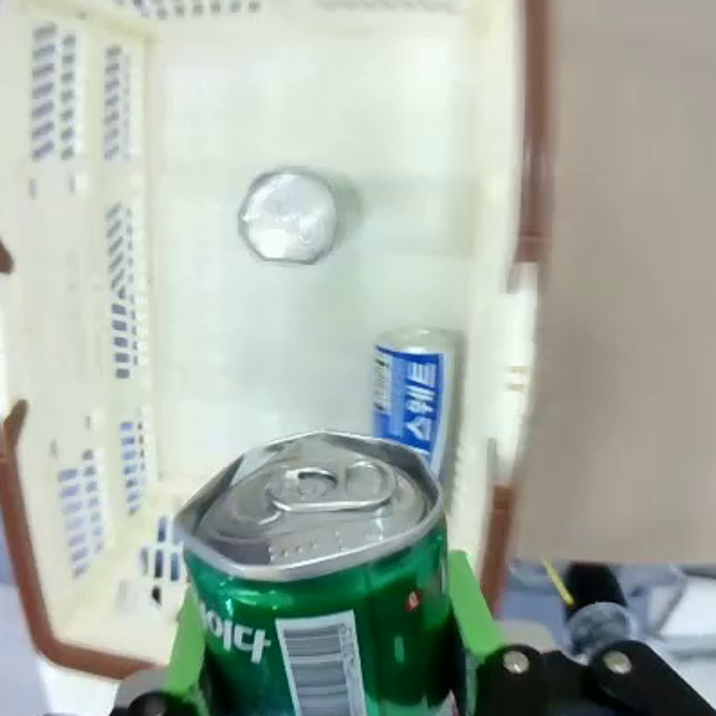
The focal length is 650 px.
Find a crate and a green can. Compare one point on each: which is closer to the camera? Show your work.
Crate: pixel (136, 89), depth ≈ 40.0 cm
Green can: pixel (316, 540), depth ≈ 10.9 cm
Compare the depths: 10.9 < 40.0
Answer: green can
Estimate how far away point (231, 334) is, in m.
0.472
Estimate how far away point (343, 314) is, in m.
0.452
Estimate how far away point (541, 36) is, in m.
0.205
